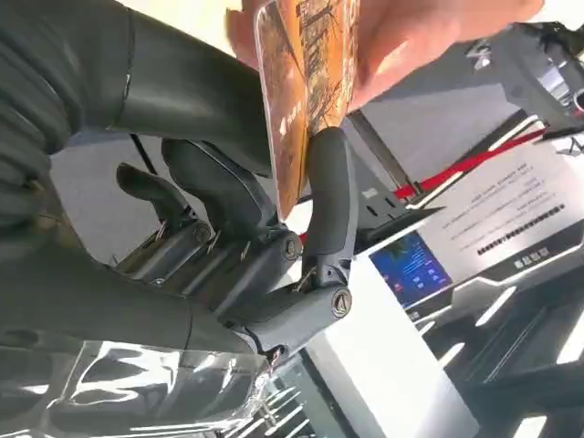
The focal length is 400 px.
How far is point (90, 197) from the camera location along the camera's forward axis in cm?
205.5

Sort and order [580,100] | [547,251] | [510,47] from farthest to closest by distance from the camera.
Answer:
[547,251]
[510,47]
[580,100]

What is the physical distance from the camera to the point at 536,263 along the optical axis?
6448mm

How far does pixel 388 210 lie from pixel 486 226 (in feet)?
20.764

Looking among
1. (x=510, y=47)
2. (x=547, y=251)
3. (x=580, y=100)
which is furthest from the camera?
(x=547, y=251)

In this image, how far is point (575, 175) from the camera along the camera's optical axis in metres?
5.996

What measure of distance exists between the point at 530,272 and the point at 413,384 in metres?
4.242

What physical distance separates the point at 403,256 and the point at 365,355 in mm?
4322

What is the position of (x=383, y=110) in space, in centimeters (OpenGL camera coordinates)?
(75.5, 88.5, -319.3)

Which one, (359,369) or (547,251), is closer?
(359,369)

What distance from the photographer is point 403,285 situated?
758.7 centimetres

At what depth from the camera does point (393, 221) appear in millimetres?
1312

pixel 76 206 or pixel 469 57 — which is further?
pixel 469 57

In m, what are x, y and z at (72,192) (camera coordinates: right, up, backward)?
(-1.039, 0.123, -1.938)

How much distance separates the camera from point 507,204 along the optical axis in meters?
6.583

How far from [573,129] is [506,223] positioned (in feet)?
14.626

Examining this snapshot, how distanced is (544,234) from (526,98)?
14.498 ft

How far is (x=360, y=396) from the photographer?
10.750ft

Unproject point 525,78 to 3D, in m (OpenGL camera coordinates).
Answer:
(1.735, 1.050, -2.815)

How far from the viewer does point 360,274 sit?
12.983 feet

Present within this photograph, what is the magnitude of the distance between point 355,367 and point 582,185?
16.924 ft

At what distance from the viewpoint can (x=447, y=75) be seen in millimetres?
3269
